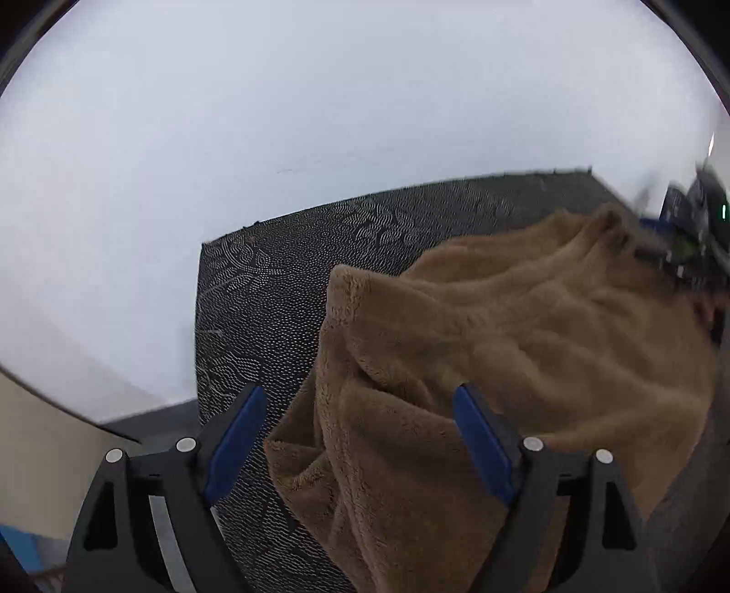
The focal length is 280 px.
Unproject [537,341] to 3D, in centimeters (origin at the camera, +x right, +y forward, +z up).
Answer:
(13.3, 18.1, -2.3)

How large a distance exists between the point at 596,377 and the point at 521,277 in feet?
0.36

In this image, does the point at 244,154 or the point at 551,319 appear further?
the point at 244,154

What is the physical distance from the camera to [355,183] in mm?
360

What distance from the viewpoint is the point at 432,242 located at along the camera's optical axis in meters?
0.29

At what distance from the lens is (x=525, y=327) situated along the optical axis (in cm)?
18.9

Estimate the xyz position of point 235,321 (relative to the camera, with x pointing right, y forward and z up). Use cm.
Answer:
(-11.5, 24.2, -1.0)

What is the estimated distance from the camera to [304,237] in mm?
305

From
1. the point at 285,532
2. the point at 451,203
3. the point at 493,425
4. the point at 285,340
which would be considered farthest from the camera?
the point at 451,203

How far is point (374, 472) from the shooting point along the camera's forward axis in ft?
0.43

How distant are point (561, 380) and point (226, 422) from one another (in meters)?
0.20

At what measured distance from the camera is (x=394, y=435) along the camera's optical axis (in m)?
0.14

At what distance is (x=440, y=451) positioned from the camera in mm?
134

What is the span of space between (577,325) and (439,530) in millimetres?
187

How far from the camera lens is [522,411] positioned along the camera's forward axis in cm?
15.4

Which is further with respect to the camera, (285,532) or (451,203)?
(451,203)

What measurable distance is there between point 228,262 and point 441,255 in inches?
9.02

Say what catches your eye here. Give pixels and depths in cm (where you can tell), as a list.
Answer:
- white table [228,137]
- dark patterned mat [274,274]: 27.3 cm
- fluffy brown towel [456,329]: 18.4 cm
